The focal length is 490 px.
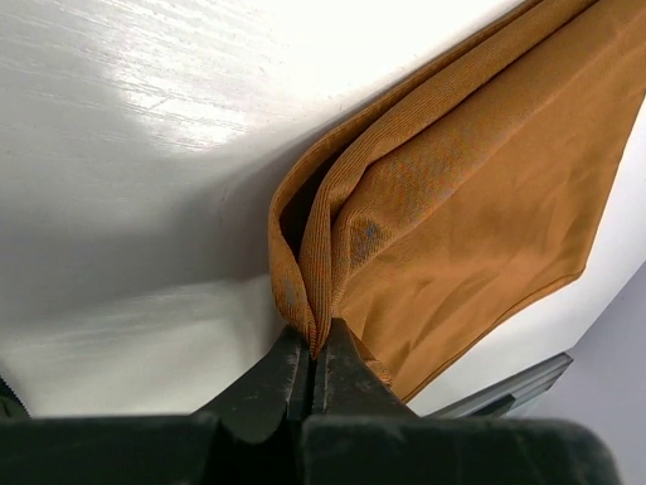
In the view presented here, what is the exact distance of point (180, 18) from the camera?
0.102 m

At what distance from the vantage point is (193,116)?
0.116 m

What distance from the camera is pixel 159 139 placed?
0.375 ft

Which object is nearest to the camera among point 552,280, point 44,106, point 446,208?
point 44,106

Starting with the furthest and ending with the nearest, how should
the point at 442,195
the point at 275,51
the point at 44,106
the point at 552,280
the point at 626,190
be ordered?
the point at 626,190, the point at 552,280, the point at 442,195, the point at 275,51, the point at 44,106

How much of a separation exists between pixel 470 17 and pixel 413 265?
8.7cm

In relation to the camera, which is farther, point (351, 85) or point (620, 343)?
point (620, 343)

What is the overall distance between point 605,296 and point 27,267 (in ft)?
2.163

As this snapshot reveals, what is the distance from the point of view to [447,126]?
0.509ft

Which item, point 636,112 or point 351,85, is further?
point 636,112

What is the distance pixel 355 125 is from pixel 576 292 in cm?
42.5

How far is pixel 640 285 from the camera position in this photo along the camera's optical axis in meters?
0.658

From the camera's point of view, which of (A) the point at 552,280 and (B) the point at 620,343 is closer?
(A) the point at 552,280

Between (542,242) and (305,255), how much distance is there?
191 mm

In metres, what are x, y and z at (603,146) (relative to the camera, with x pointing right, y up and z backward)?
(0.143, 0.049, -0.248)

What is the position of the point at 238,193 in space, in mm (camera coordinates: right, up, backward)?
(-23, 13, -138)

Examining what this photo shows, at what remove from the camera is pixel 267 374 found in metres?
0.096

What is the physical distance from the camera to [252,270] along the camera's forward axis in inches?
6.34

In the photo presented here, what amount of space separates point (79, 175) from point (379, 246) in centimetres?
8.6

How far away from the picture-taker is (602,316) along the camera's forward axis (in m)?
0.693

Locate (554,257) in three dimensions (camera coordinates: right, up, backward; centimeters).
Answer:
(15.0, -1.0, -31.2)

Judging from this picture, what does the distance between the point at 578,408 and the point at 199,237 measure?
30.35 inches

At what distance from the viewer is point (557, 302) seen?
457 mm
